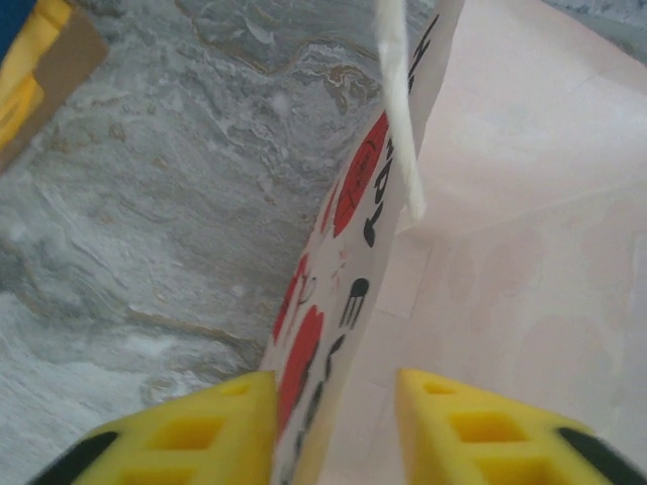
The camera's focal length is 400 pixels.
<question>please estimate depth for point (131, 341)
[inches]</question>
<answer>It's 12.4 inches away.</answer>
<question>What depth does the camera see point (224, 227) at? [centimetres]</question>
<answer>Close to 33.9 centimetres.</answer>
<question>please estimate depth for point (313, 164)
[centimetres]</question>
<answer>35.9 centimetres.</answer>
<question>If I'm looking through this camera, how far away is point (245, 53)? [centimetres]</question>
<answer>The camera is 36.1 centimetres from point (245, 53).</answer>
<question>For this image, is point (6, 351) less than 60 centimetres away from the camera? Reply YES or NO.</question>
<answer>YES.</answer>
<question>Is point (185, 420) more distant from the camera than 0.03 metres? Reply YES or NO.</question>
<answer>YES.</answer>
